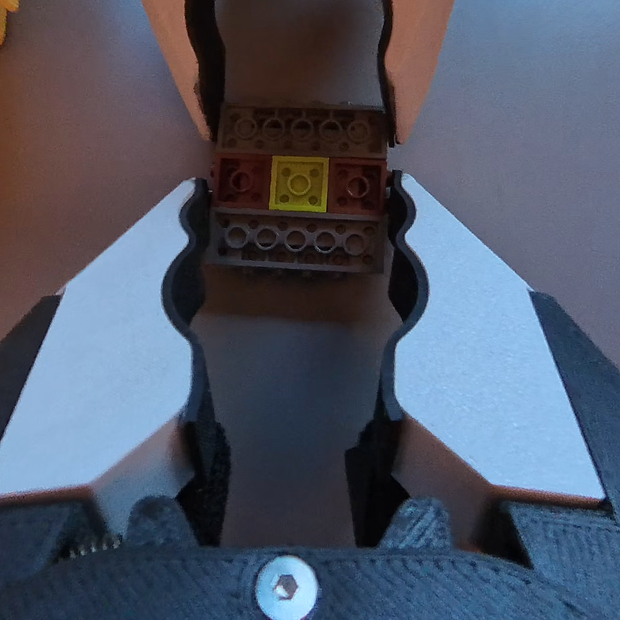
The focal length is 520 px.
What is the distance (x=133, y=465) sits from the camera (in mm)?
70

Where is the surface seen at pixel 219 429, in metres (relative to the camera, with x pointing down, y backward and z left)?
(0.031, -0.147, 0.025)

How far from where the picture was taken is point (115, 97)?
0.506ft

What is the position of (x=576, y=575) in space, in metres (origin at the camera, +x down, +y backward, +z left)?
(0.027, -0.060, -0.028)

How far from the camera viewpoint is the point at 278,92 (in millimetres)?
154

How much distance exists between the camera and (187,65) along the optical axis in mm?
126

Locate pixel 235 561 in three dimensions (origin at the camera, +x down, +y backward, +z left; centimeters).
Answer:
(2.5, -5.7, 0.8)

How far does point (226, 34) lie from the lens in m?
0.156

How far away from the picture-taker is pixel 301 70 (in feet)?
0.508

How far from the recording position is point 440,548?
6.1 centimetres

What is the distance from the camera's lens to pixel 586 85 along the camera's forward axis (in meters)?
0.154

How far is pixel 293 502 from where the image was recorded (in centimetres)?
14.7
